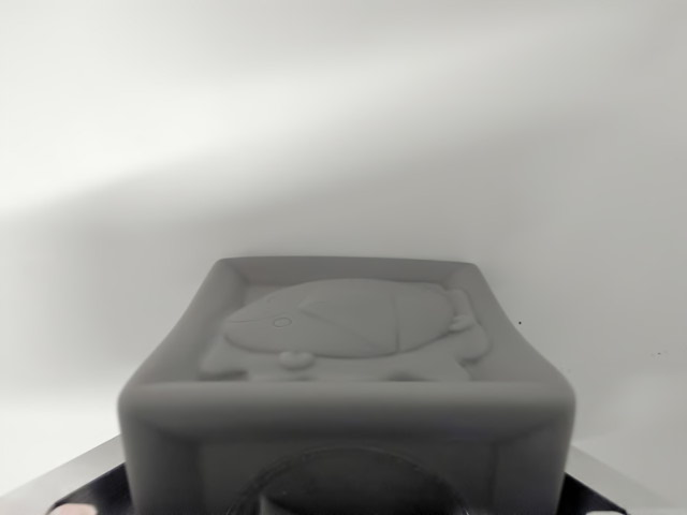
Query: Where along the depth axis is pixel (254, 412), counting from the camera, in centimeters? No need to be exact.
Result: 7 centimeters
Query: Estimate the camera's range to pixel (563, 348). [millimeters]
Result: 119 millimeters
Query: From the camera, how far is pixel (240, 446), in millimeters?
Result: 70 millimeters
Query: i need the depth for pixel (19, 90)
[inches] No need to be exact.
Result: 4 inches
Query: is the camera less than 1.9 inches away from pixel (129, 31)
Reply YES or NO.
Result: NO
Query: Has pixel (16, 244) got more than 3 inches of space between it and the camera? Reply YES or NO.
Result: YES
